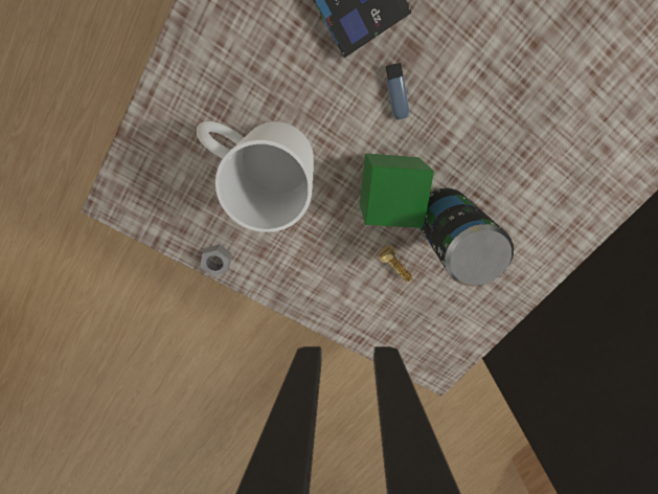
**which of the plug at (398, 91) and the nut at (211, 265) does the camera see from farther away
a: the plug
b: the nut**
b

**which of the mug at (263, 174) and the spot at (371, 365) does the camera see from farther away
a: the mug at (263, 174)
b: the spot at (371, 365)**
b

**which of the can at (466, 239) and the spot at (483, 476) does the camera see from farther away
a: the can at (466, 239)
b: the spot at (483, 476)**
b

